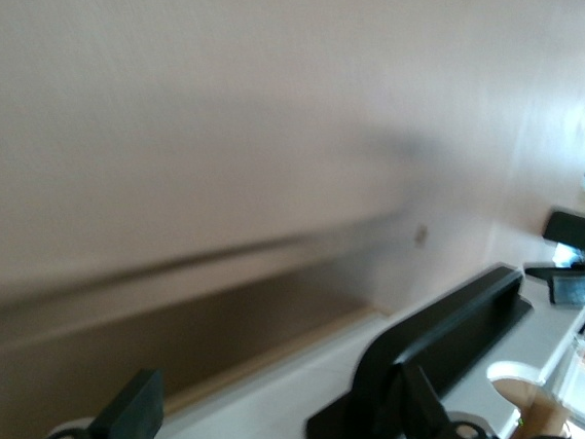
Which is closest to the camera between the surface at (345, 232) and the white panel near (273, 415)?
The white panel near (273, 415).
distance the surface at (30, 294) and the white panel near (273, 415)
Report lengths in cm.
About 14.9 cm.
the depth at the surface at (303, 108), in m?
About 0.292 m.
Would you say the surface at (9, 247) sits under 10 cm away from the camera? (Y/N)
N.
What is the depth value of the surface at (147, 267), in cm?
About 24.2 cm.
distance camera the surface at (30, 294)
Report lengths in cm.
About 20.0 cm.
